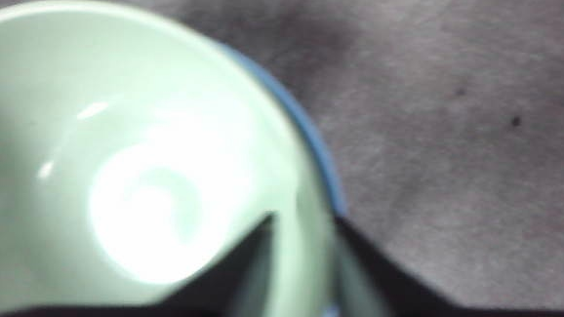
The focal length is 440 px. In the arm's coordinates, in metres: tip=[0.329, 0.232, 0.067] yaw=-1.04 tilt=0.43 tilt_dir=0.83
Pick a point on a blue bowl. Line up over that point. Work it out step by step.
Blue bowl: pixel (320, 158)
Where the gripper would land: (303, 221)
Error right in the picture ≈ 0.004 m
Error up in the picture ≈ 0.019 m
Picture right, in the arm's axes = (cos(yaw), sin(yaw)) = (cos(-1.04), sin(-1.04)) = (0.506, -0.862)
Picture up, in the arm's axes = (-sin(yaw), cos(yaw)) = (0.862, 0.506)
Move = error right × picture right + error up × picture up = 0.004 × (0.506, -0.862) + 0.019 × (0.862, 0.506) = (0.018, 0.006) m
Goal = tip + move = (0.329, 0.232) + (0.018, 0.006) = (0.347, 0.238) m
Distance to move = √(0.018² + 0.006²) = 0.019 m
Lined up before moving (within 0.02 m)? 0.019 < 0.02, so yes
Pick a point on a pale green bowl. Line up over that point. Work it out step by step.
Pale green bowl: pixel (150, 169)
Where the gripper would land: (303, 221)
Error right in the picture ≈ -0.069 m
Error up in the picture ≈ 0.014 m
Picture right, in the arm's axes = (cos(yaw), sin(yaw)) = (cos(-1.04), sin(-1.04)) = (0.506, -0.862)
Picture up, in the arm's axes = (-sin(yaw), cos(yaw)) = (0.862, 0.506)
Move = error right × picture right + error up × picture up = -0.069 × (0.506, -0.862) + 0.014 × (0.862, 0.506) = (-0.023, 0.067) m
Goal = tip + move = (0.329, 0.232) + (-0.023, 0.067) = (0.306, 0.299) m
Distance to move = √((-0.023)² + 0.067²) = 0.071 m
Lined up before moving (within 0.02 m)? 0.071 ≥ 0.02, so no
